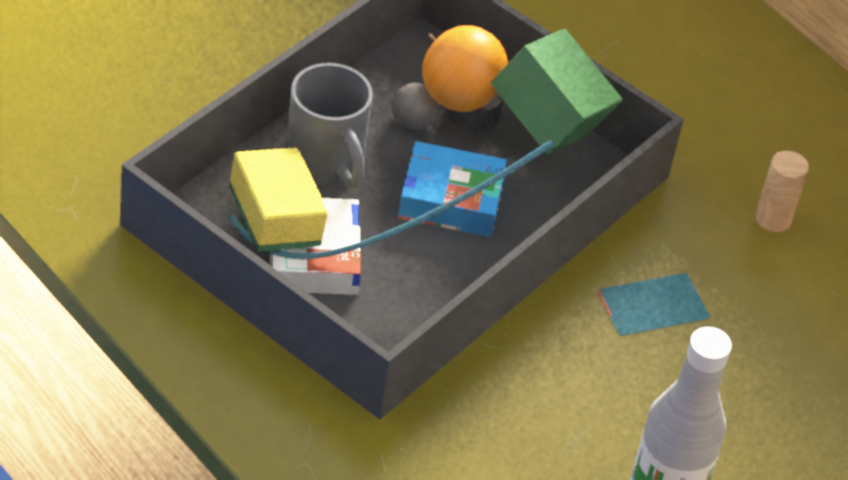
### What's the z-distance of the mug near (330,122) from the camera? Measure in feet.
That's 7.2 ft.

### How far off is the card near (653,304) from whoever took this picture? Measure in feet.
Around 7.2 ft.

### what depth is the box near (449,181) at
Measure in feet.
The camera is 7.3 ft from the box near (449,181).

### distance from camera to pixel (286,137)? Measure in feet.
I'd say 7.5 ft.

### Depth estimate for pixel (350,350), please. Measure in feet.
Estimated at 6.7 ft.

